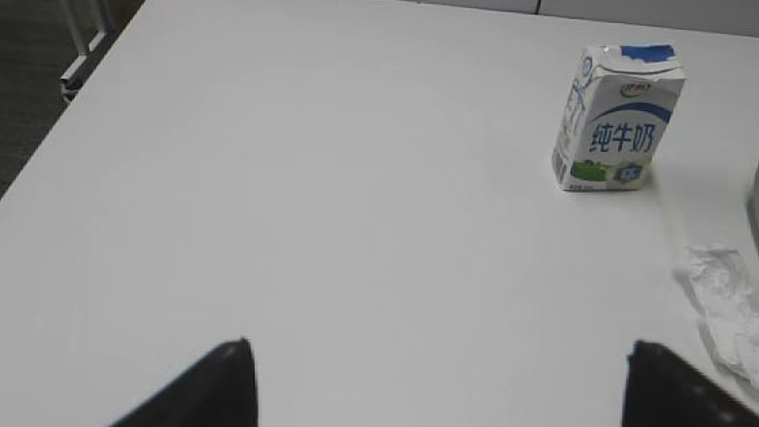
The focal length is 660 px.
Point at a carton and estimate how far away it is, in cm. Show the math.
Location: (628, 88)
Edges: (593, 188), (640, 47)
Span in the image = sqrt((640 - 593)**2 + (188 - 47)**2) = 149 px
True span ~ 11.1 cm
Distance = focal length * true span / span in the image = 660 * 11.1 / 149 = 49.2 cm
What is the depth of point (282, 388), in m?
0.387
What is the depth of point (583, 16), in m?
0.714
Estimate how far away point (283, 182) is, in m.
0.504
